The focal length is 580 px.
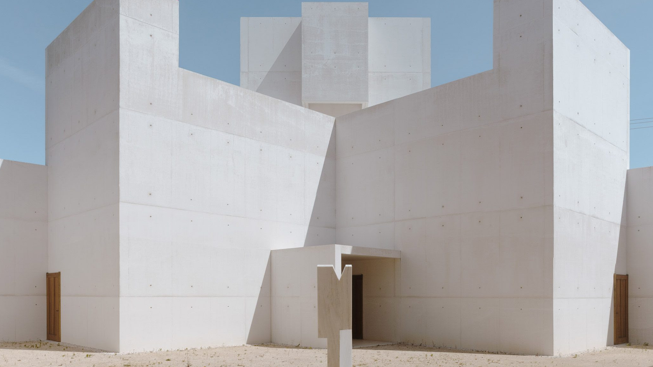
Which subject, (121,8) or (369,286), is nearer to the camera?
(121,8)

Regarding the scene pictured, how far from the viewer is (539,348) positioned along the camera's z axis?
1317 centimetres

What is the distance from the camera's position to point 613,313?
51.0 feet

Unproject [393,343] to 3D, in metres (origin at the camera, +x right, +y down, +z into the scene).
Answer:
(1.85, 4.38, 15.88)

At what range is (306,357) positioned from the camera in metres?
12.6

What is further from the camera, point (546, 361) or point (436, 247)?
point (436, 247)

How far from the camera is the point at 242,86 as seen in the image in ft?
76.8

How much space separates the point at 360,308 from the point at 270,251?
3.22 metres

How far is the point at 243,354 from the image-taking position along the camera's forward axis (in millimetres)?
13247

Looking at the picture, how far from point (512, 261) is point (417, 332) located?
3.37 meters

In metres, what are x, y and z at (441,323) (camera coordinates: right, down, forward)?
(2.98, 3.63, 15.01)

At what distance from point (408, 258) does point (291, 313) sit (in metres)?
3.56

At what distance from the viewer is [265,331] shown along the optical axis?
15.9 meters

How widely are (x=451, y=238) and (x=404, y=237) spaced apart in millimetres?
1596

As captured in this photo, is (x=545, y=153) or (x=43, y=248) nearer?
(x=545, y=153)

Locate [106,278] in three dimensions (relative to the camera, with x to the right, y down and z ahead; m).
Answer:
(-5.09, 2.20, 13.49)

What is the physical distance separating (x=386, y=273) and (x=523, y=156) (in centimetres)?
515

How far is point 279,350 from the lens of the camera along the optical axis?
14.1 metres

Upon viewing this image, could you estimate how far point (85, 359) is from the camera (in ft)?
39.1

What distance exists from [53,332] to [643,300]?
16063 millimetres

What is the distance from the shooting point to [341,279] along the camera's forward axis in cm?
853
